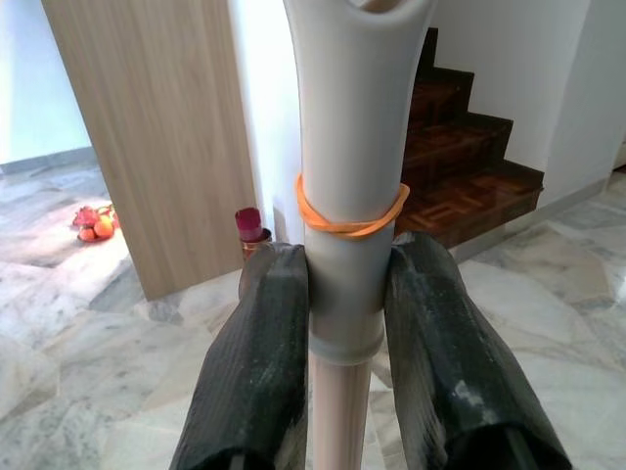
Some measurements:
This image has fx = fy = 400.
Estimate depth: the point at (153, 305). (Unit: millimetres) Reply in plain English.
Answer:
Roughly 1385 millimetres.
need distance the point at (37, 419) to the point at (402, 19)
(Unit: millimetres) Reply in plain English.
Answer:
About 1324 millimetres apart.
Which is the more distant of the point at (194, 42) and the point at (402, 19)? Reply in plain English.
Answer:
The point at (194, 42) lies farther out.
What's the z-distance of the point at (410, 238) from the camera in millimetres? Reply in plain English.
Answer:
The depth is 95 millimetres.
Quick sanity check: the point at (23, 380) more than 1500 millimetres out from the camera?
Answer:
no
What distance separates the point at (37, 419) from the camera in millimetres? Reply in plain English.
Answer:
That's 1030 millimetres.
From this vantage point, how far off is the point at (333, 382) in millimetres? Reply in plain English.
Answer:
About 111 millimetres.
Please give distance of the point at (333, 382) from the point at (153, 305). (Unit: millimetres) Reply in plain English.
Answer:
I'd say 1413 millimetres.
